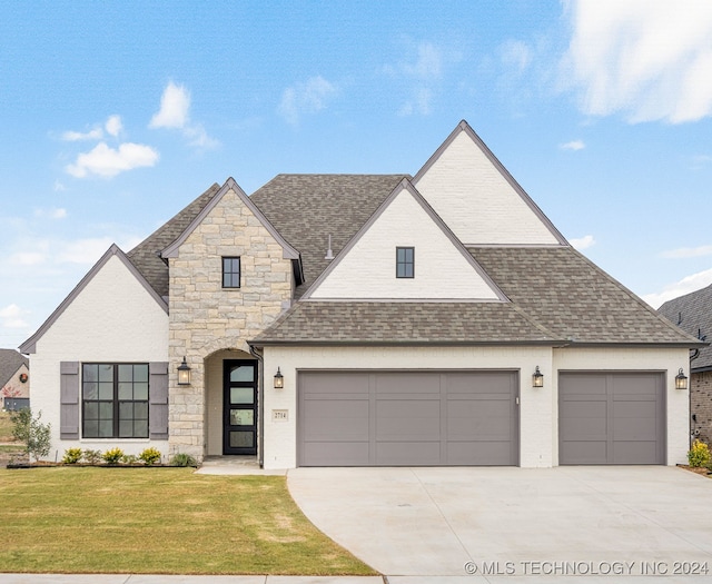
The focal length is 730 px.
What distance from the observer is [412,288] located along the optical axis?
17703 mm

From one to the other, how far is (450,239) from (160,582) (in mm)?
11527

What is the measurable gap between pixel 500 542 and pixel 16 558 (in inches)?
242

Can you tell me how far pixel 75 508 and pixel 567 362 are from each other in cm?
1129

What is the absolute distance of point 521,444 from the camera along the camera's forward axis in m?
16.9

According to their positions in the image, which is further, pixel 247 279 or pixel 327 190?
pixel 327 190

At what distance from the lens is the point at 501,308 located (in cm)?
1752

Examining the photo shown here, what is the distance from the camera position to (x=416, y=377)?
56.1 ft

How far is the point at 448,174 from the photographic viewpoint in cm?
2030

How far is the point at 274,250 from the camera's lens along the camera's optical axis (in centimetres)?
1736

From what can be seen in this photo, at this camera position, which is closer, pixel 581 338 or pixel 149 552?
pixel 149 552

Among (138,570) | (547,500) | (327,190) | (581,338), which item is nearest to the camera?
(138,570)

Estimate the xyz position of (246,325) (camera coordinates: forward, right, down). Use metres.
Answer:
(17.30, -2.60, 0.79)

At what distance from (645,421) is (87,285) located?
552 inches

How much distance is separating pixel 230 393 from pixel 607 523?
1069 centimetres

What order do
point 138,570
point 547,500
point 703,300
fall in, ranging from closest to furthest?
1. point 138,570
2. point 547,500
3. point 703,300

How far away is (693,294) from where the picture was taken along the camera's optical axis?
99.4ft

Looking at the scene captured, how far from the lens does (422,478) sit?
49.6 feet

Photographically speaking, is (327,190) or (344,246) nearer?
(344,246)

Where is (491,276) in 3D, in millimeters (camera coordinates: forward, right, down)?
(18969, 3522, -406)

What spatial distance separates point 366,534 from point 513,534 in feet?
6.79

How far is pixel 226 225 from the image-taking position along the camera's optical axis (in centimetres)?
1733

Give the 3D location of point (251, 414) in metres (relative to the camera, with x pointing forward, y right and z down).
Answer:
(18.97, -2.71, 3.19)
